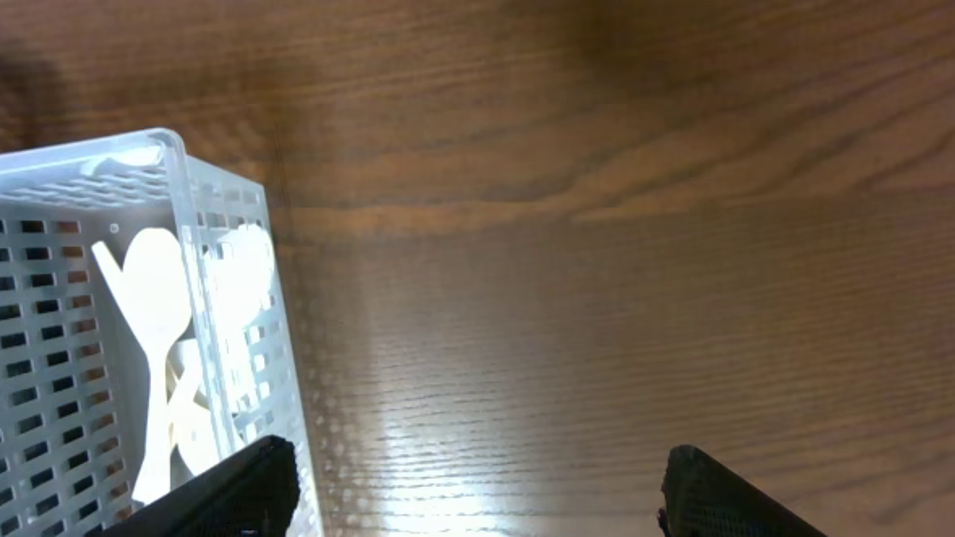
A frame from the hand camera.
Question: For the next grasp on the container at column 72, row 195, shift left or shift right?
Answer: Left, as far as I can tell.

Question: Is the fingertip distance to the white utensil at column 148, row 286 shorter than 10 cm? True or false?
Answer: false

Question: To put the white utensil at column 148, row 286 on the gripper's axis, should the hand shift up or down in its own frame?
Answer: The gripper should go down.

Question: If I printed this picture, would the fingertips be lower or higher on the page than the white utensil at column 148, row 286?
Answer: In the picture, the fingertips appear lower than the white utensil at column 148, row 286.

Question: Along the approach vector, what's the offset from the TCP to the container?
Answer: The container: 17.1 cm.

